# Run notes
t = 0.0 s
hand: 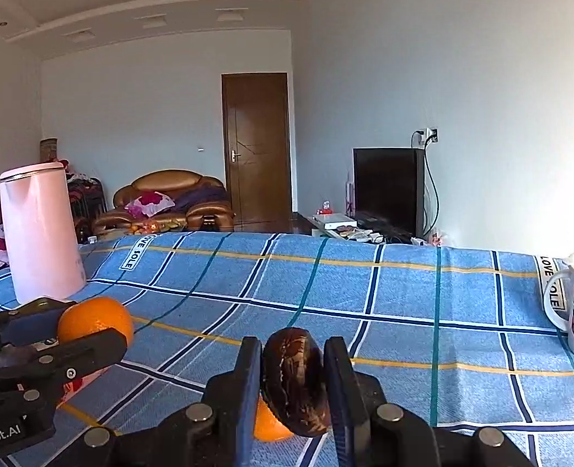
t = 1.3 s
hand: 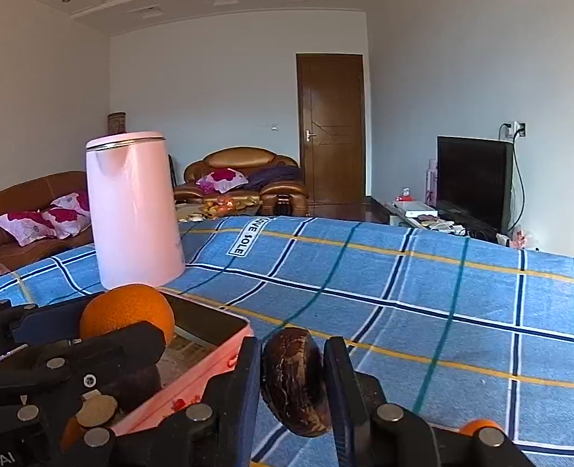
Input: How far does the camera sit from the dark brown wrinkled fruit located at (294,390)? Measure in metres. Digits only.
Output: 0.103
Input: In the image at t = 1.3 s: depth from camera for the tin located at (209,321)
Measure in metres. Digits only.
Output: 0.296
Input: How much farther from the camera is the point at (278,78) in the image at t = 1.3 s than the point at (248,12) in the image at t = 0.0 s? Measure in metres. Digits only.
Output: 0.600
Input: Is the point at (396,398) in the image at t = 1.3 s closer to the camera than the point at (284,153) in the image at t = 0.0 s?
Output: yes
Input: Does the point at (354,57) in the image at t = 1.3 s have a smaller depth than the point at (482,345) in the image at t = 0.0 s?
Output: no
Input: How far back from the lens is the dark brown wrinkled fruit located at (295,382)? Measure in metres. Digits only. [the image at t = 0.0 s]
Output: 0.105
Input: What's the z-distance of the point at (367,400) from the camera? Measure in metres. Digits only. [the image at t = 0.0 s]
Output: 0.082
